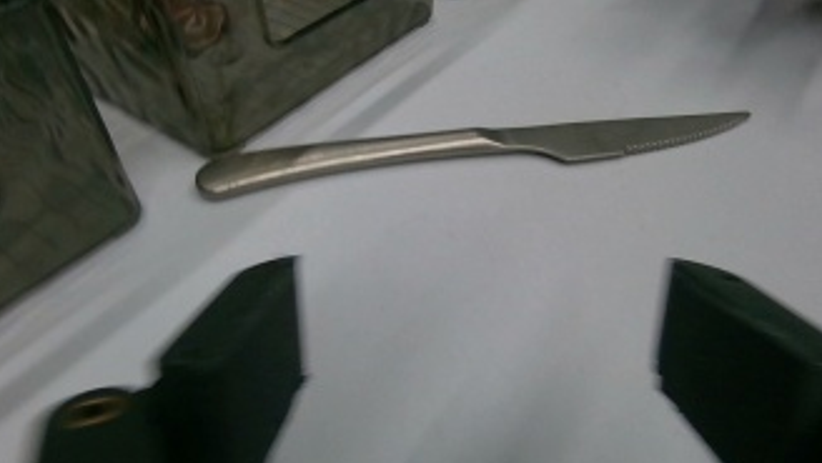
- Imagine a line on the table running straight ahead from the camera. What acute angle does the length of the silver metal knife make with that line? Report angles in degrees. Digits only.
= 78
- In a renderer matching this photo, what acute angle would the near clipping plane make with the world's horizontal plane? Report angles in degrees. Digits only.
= 42
